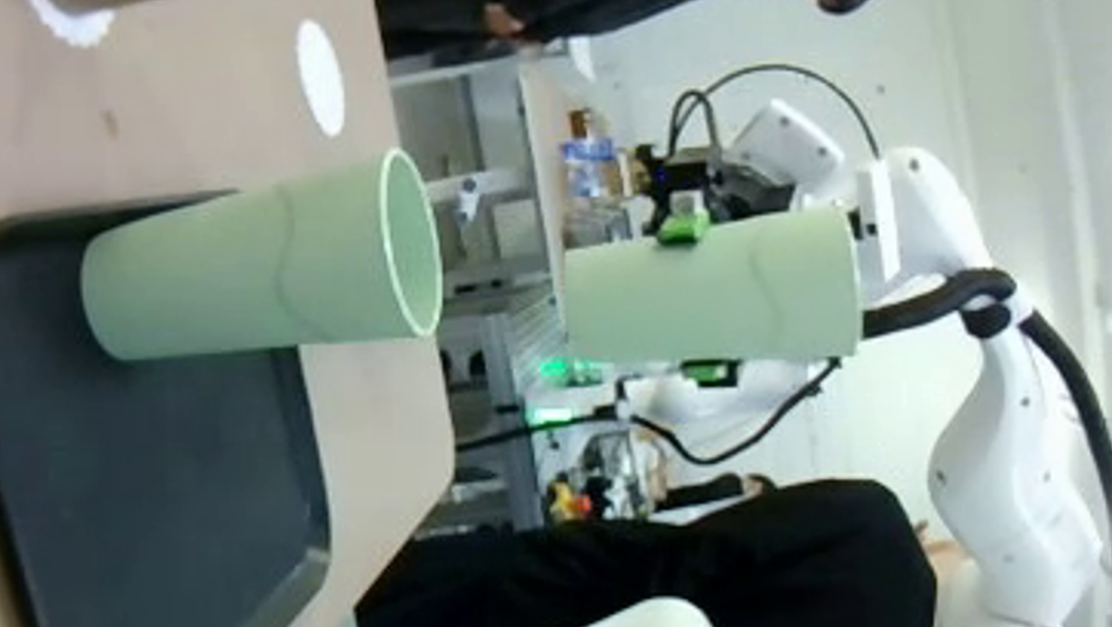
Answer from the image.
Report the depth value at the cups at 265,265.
0.481 m, roughly.
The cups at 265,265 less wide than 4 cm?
no
